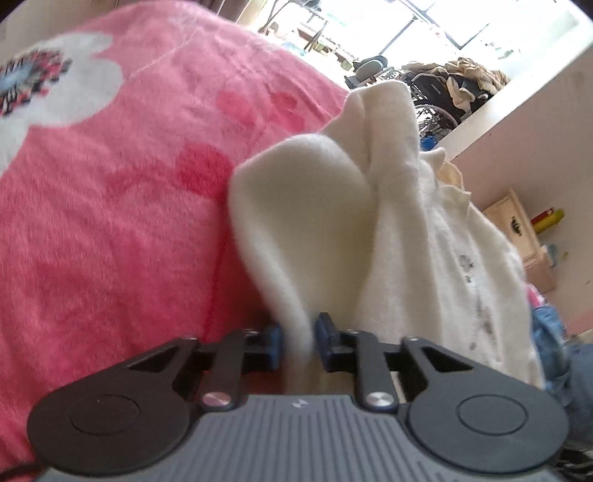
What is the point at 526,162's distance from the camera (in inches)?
45.58

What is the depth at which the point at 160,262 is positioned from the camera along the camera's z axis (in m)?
0.16

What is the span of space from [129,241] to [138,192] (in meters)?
0.04

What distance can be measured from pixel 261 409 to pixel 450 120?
6.538 feet

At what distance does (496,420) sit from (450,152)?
1.70 meters

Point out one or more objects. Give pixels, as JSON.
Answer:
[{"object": "cream sweater", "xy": [315, 207]}]

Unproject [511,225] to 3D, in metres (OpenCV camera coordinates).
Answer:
(1.230, -0.182, 1.241)

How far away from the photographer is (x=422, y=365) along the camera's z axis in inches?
2.99

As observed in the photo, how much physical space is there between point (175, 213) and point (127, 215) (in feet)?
0.11

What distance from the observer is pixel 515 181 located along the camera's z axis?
1269 millimetres

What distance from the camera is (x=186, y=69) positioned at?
0.822 ft

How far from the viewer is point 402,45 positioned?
6.644 ft

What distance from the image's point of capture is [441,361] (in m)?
0.08

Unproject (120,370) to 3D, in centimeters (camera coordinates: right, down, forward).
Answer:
(-5.6, 3.6, 6.9)

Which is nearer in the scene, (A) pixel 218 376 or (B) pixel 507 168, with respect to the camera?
(A) pixel 218 376

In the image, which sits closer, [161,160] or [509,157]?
[161,160]

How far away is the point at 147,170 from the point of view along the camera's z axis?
17.8 cm

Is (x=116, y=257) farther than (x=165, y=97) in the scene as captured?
No
